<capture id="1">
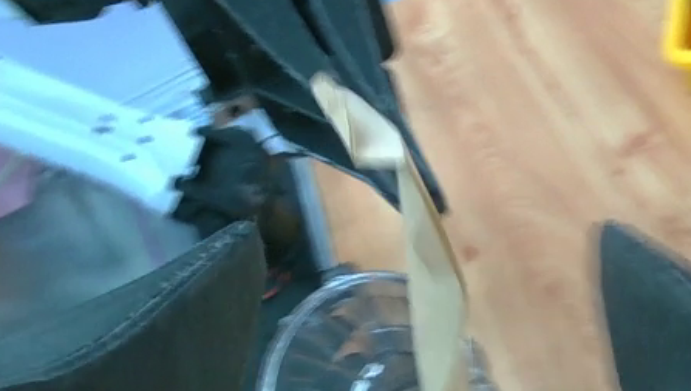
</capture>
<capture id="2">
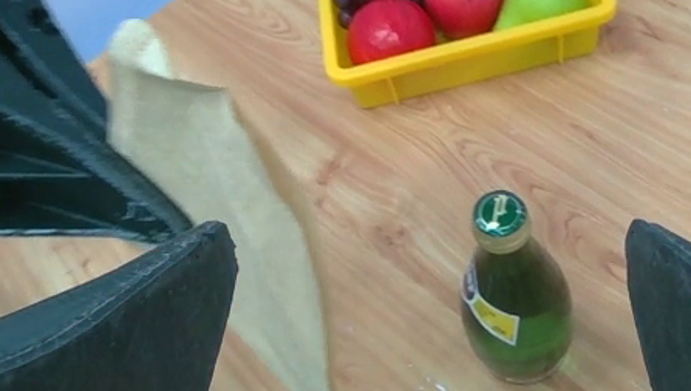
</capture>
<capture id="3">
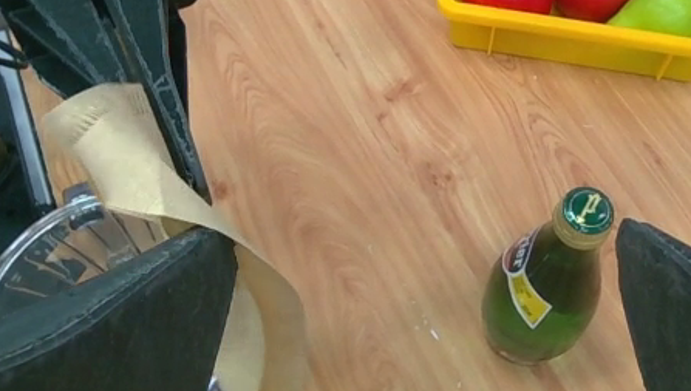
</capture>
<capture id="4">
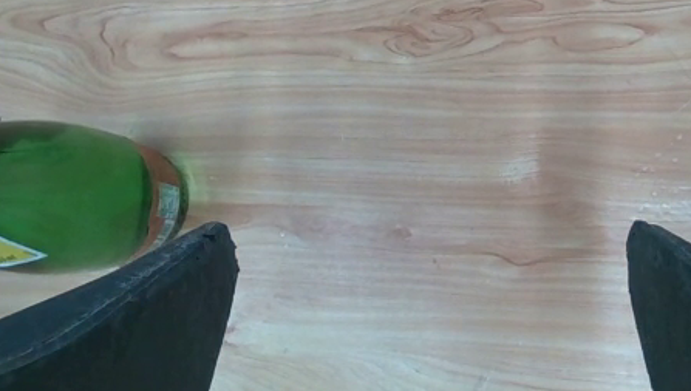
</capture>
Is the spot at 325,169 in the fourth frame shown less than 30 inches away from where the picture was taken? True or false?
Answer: True.
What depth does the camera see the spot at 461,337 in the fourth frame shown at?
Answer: 12.8 inches.
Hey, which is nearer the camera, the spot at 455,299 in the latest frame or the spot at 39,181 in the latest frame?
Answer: The spot at 39,181 in the latest frame.
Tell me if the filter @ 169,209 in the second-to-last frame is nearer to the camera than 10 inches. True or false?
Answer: True.
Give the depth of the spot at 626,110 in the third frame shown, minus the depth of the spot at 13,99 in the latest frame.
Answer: 5.1 inches.
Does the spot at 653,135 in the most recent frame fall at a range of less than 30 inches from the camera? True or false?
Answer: True.
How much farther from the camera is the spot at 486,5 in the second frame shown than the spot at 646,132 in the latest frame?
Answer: 10.0 inches.
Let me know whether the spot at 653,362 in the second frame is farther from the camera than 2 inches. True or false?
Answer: True.
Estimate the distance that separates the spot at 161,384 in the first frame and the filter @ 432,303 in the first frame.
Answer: 2.6 inches.
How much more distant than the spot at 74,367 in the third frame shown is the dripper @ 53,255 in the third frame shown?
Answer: 7.9 inches.
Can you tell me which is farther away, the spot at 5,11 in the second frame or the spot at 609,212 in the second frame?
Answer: The spot at 609,212 in the second frame.
